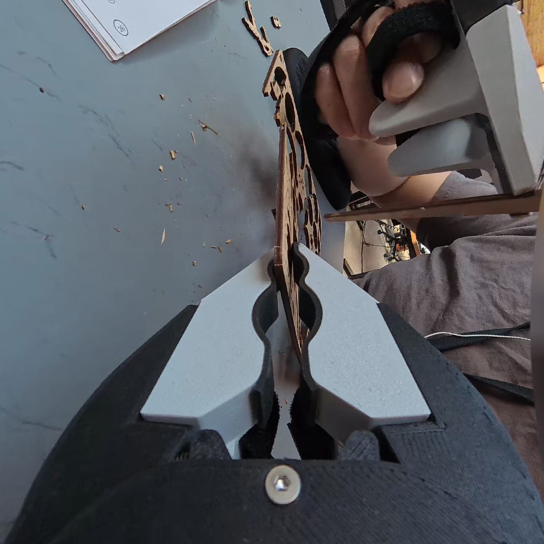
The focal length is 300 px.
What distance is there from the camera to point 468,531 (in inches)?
1.67

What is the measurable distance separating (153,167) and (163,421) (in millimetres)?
119

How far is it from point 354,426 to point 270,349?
0.028 metres

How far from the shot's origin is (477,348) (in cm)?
29.2

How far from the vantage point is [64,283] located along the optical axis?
0.105 meters

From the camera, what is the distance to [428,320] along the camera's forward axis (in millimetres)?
328

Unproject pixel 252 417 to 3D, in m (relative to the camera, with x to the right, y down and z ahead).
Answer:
(-0.004, 0.035, 0.073)

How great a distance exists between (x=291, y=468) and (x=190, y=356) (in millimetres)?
39

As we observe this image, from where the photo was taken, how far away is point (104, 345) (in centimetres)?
11.1

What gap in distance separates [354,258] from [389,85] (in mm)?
3164

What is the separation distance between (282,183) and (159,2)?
0.126m

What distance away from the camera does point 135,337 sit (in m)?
0.121

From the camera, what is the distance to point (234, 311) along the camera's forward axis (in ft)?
0.309

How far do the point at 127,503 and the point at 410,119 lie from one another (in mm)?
148

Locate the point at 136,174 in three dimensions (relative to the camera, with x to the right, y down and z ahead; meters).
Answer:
(-0.059, -0.043, 0.139)

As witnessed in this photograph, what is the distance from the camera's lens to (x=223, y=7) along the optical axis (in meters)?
0.242

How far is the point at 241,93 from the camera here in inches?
9.35

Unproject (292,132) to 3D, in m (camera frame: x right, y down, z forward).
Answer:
(0.015, -0.092, 0.200)
